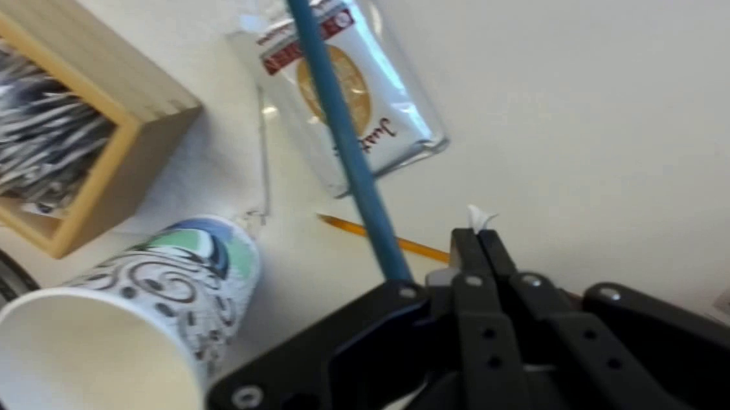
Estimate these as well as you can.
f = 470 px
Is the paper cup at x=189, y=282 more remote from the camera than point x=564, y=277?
nope
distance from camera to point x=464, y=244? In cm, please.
15.2 cm
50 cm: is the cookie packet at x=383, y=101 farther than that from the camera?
nope
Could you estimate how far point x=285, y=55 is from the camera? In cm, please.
24.1 cm
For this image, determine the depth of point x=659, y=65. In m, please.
0.232 m
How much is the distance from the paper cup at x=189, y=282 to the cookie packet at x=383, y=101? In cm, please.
12.9 cm
